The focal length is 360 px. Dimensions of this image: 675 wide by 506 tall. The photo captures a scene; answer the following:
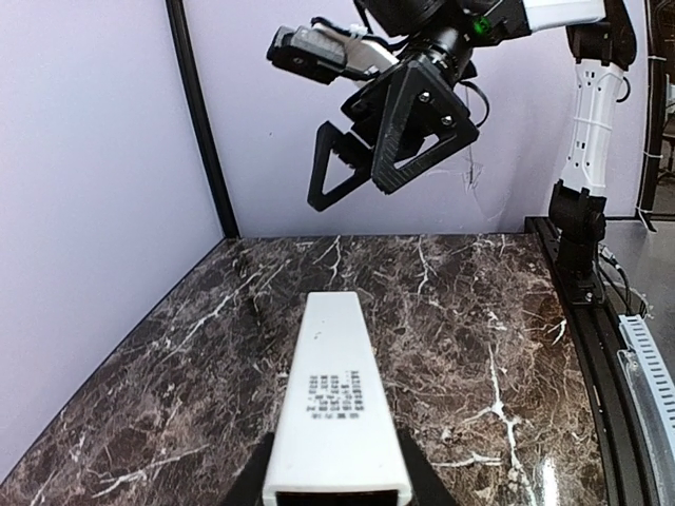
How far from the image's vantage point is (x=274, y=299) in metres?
0.61

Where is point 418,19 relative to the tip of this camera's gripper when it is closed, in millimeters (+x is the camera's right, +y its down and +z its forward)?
(70, -246, 154)

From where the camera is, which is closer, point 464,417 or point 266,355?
point 464,417

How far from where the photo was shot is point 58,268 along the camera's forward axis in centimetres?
46.9

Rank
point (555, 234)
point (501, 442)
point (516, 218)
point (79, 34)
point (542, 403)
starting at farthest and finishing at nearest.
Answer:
point (516, 218) > point (555, 234) > point (79, 34) > point (542, 403) > point (501, 442)

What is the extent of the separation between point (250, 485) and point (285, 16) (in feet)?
2.60

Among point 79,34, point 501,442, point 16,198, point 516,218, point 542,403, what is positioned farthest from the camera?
point 516,218

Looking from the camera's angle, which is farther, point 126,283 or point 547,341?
point 126,283

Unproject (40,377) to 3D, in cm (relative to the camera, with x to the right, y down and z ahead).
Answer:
(-44.9, 19.2, 41.6)

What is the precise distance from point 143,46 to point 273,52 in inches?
23.91

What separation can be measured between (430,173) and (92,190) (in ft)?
2.17

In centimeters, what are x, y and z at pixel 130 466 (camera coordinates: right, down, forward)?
(-23.7, 25.3, 33.6)

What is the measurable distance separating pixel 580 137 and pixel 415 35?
310 mm

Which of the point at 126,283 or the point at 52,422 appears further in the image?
the point at 126,283

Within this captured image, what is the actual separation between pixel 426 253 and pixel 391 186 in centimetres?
47.0

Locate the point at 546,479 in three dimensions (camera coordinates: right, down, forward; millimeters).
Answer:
(206, 212, 253)

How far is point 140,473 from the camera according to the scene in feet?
1.07

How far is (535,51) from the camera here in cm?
53.9

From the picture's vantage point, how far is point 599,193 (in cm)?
40.6

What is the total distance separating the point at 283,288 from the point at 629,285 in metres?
0.60

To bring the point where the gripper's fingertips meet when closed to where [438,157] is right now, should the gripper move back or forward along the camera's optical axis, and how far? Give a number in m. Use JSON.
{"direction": "forward", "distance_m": 0.121}

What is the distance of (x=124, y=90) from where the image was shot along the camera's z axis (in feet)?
1.92

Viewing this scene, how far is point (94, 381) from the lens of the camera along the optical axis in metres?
0.48

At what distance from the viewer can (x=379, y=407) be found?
8.5 centimetres

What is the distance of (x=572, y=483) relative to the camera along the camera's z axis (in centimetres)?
23.9

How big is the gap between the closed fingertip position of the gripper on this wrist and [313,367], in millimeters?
26

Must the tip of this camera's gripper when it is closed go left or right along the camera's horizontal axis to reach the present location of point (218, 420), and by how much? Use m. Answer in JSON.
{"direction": "left", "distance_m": 0.136}
